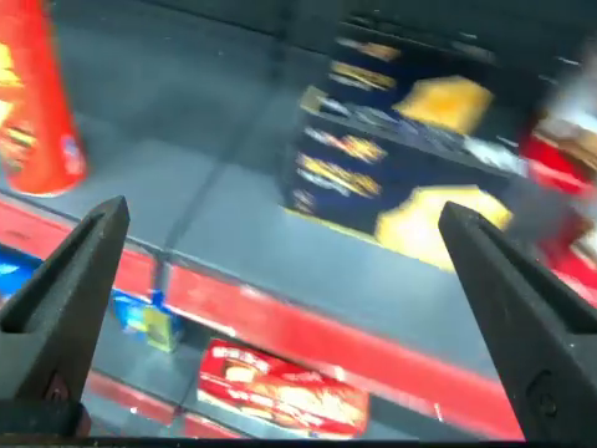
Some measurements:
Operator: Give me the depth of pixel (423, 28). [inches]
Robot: about 16.7in
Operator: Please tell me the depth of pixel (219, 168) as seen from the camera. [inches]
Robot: about 15.2in
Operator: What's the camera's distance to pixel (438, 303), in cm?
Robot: about 32.9cm
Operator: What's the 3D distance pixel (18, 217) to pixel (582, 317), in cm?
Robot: about 37.3cm
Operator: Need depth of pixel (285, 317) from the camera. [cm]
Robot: about 30.7cm
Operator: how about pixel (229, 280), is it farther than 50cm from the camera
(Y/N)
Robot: N
